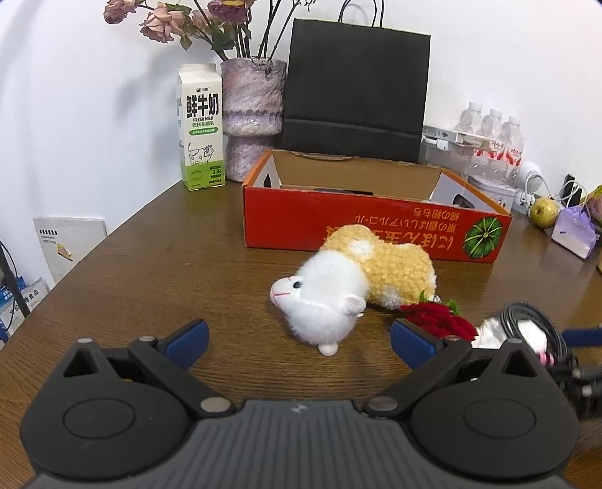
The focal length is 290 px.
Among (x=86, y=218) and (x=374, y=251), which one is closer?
(x=374, y=251)

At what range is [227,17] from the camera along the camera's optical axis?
0.331 meters

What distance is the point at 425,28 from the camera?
45.1 centimetres

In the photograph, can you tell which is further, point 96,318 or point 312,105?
point 312,105

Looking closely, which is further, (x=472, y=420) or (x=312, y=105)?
(x=312, y=105)

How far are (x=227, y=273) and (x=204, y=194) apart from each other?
251mm

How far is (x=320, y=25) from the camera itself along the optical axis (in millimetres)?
398

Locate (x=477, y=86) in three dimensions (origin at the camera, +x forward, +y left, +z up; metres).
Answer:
(0.497, -0.410, 0.371)

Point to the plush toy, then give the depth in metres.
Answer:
(351,287), 0.189 metres

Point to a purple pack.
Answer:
(574, 233)

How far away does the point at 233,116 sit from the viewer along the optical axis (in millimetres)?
463

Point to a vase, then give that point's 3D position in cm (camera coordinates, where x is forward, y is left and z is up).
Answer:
[252,114], at (46.1, 8.5, 22.7)

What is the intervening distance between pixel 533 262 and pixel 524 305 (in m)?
0.176

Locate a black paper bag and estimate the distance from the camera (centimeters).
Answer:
(355,91), 44.8 centimeters

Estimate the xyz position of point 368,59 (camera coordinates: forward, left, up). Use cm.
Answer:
(41.8, -11.8, 32.6)

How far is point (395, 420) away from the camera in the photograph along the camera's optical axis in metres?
0.055

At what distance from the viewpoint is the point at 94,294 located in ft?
0.737

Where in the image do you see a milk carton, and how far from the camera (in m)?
(202,126), 0.442 m

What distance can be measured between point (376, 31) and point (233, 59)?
25.6 cm

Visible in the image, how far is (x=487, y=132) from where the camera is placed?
0.530m

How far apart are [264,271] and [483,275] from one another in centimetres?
25.7

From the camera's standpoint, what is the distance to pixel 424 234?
30.0 cm
